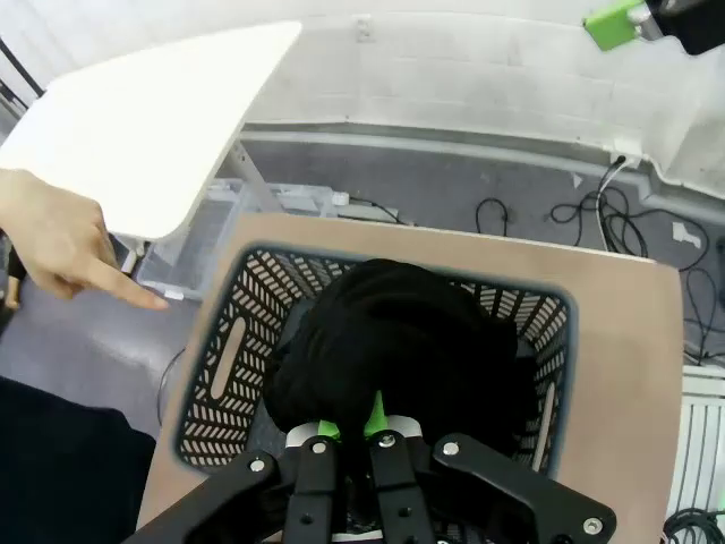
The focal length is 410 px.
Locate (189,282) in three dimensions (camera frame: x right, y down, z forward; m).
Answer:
(-0.704, 0.027, 1.579)

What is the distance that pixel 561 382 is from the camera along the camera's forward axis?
0.269 metres

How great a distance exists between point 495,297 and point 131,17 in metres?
1.902

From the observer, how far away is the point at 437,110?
1.518 metres

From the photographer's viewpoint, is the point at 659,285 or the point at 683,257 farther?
the point at 683,257

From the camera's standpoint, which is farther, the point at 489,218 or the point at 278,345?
the point at 489,218

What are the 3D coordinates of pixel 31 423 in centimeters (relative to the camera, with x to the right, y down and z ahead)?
(-44.5, 19.8, 39.5)

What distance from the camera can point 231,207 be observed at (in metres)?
1.552

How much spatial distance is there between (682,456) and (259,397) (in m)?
0.586

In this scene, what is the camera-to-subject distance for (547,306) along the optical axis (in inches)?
12.36

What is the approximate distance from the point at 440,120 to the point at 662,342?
1.394 meters

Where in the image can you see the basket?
(222, 374)

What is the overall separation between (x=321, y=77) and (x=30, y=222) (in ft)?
4.897

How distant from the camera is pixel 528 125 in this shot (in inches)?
56.13

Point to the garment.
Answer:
[409,351]

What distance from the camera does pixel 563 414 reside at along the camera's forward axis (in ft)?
0.811

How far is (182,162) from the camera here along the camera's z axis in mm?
650

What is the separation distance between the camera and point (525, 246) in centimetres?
45.0
